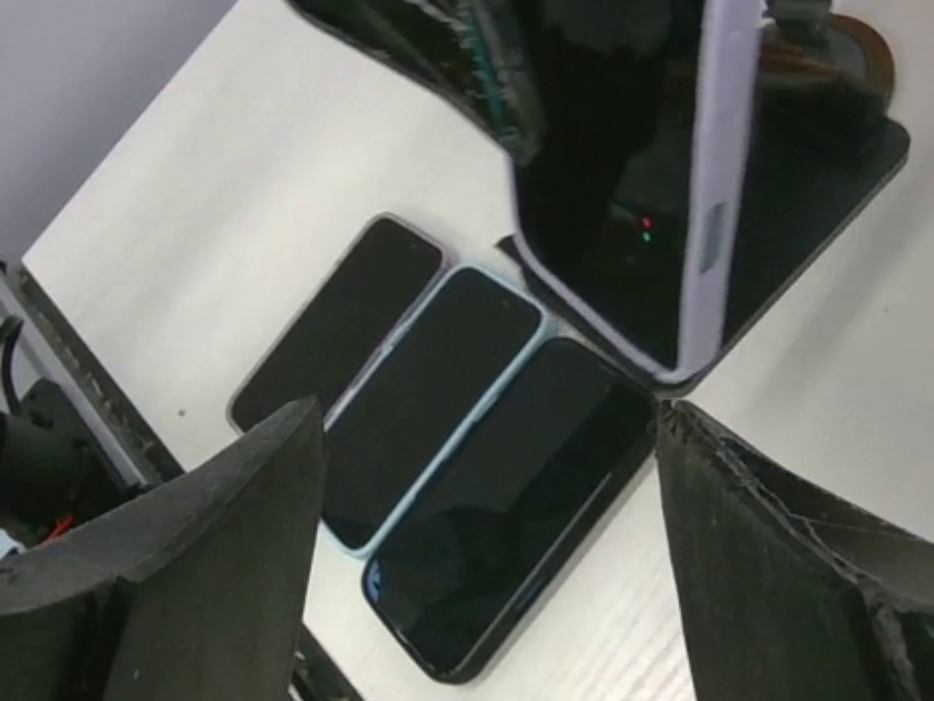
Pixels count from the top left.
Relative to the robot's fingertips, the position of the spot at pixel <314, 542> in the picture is lower.
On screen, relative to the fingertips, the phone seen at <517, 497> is lower.
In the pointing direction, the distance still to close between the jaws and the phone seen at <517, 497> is 9.8 cm.
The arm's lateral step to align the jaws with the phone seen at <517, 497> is 1.0 cm to the right.
